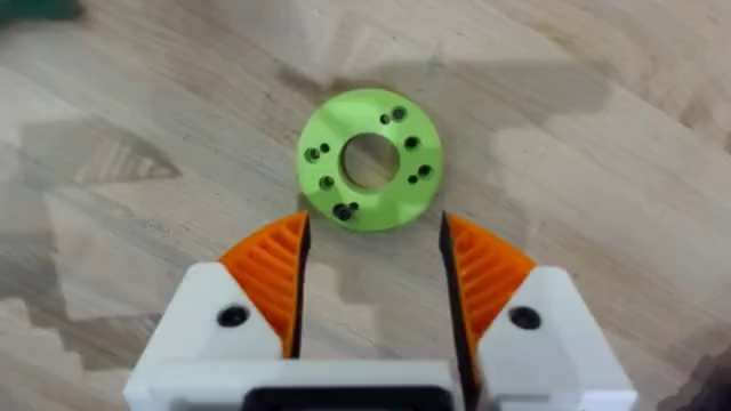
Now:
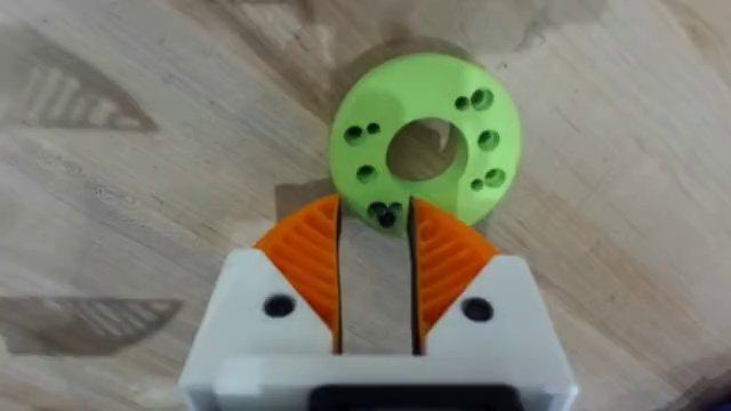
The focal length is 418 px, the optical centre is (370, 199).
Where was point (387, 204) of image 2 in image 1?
[347, 205]
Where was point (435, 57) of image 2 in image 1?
[358, 90]
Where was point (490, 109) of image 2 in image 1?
[407, 120]
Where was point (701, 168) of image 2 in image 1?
[613, 146]
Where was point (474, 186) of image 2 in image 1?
[411, 181]
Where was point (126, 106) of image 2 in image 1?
[159, 161]
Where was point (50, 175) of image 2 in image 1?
[112, 217]
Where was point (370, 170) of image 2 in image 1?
[329, 180]
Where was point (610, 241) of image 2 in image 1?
[554, 221]
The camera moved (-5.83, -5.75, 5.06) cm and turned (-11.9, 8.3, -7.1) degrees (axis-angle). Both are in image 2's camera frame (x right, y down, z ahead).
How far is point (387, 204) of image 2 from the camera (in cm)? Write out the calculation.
In image 1: (347, 205)
Lens distortion: small
Corrected for the turn = (347, 205) rotated by (11.9, -8.3, 7.1) degrees = (289, 110)
Disparity in x = 289 - 387 = -98 px
Pixels from centre = 289 - 370 = -81 px
Depth = (focal length × move right - pixels from centre × move ahead) / disparity = (418 × (-5.83) - (-81) × 5.06) / (-98) = (-2436.94 - (-409.86)) / (-98) = -2027.08 / (-98) = 20.7 cm
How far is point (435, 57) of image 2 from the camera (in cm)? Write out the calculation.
In image 1: (358, 90)
Lens distortion: small
Corrected for the turn = (358, 90) rotated by (11.9, -8.3, 7.1) degrees = (314, -16)
Disparity in x = 314 - 435 = -121 px
Pixels from centre = 314 - 370 = -56 px
Depth = (focal length × move right - pixels from centre × move ahead) / disparity = (418 × (-5.83) - (-56) × 5.06) / (-121) = (-2436.94 - (-283.36)) / (-121) = -2153.58 / (-121) = 17.8 cm
